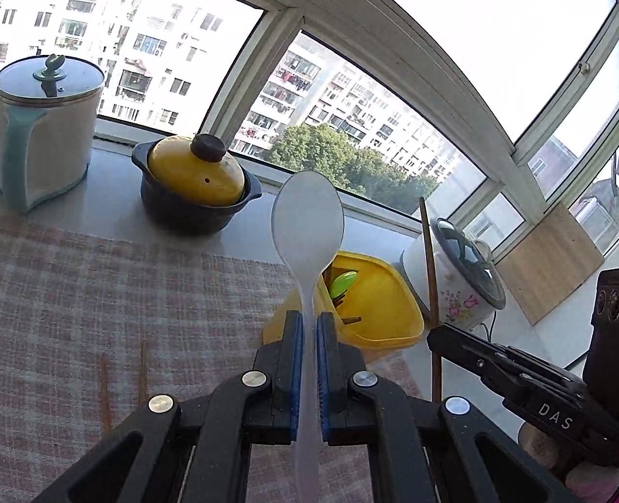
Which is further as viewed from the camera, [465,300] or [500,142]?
[500,142]

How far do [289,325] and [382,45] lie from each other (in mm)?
514

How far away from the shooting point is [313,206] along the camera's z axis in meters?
0.14

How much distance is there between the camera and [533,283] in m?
1.29

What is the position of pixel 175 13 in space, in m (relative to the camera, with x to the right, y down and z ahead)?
(-0.215, -0.379, 0.331)

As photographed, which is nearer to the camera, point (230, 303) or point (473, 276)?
point (230, 303)

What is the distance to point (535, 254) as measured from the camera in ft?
4.26

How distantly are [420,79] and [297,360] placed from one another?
595 millimetres

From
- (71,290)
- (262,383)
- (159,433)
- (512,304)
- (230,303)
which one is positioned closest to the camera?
(159,433)

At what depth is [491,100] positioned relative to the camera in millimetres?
671

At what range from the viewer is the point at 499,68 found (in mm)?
581

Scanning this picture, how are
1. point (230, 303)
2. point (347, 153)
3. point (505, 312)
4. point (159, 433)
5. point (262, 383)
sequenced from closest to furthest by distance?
point (159, 433)
point (262, 383)
point (230, 303)
point (347, 153)
point (505, 312)

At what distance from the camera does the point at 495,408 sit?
0.56 metres

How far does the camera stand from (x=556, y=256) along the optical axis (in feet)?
3.93

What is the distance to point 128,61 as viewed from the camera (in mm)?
364

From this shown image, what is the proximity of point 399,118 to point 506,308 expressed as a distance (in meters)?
1.01

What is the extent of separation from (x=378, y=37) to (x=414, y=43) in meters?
0.08

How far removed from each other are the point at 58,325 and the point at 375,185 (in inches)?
30.59

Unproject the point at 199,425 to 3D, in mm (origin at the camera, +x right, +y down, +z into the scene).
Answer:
(-28, 45, 64)

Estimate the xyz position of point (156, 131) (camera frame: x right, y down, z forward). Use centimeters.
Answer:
(-28.9, -22.5, 48.0)

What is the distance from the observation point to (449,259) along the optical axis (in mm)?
553

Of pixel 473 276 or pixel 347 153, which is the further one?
pixel 347 153

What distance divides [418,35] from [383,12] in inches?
5.57
